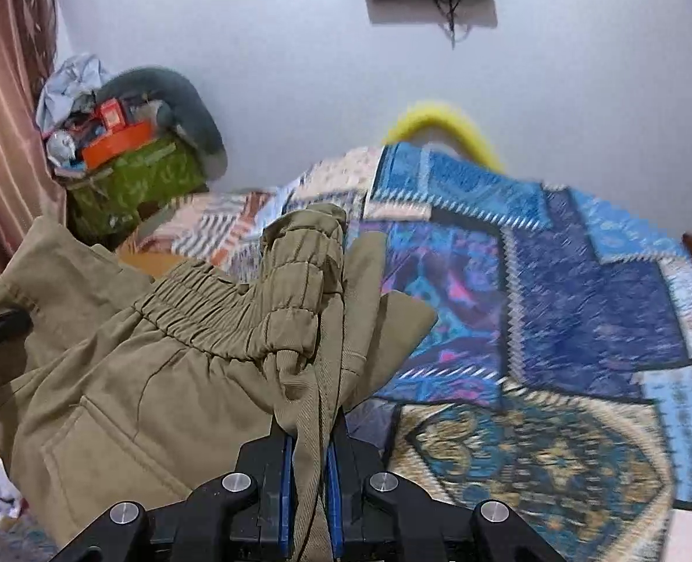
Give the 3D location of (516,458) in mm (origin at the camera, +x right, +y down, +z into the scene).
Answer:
(102, 97, 171)

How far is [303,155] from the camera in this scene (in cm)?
135.5

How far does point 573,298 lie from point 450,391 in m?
0.214

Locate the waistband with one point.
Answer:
[220,312]

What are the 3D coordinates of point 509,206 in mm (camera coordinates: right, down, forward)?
(229, -107, 457)

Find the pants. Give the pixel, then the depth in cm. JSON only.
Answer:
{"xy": [150, 381], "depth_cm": 14.2}

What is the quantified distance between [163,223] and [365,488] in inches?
33.95

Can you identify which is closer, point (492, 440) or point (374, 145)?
point (492, 440)

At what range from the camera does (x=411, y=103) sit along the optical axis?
1130 millimetres

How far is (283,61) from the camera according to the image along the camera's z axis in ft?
3.732

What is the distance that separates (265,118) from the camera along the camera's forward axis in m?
1.294

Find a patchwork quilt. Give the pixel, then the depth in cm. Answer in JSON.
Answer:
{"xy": [575, 335], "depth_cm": 29.8}

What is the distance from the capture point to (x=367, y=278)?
0.133m

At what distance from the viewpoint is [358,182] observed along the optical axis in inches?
19.49

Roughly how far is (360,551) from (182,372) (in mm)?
116

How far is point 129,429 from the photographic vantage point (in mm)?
129

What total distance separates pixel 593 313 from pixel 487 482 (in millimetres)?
245

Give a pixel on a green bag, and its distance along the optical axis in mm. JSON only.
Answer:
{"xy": [139, 184], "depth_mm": 1136}

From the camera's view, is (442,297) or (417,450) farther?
(442,297)

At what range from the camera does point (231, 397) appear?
0.129 m

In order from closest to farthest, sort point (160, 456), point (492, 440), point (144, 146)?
point (160, 456) < point (492, 440) < point (144, 146)
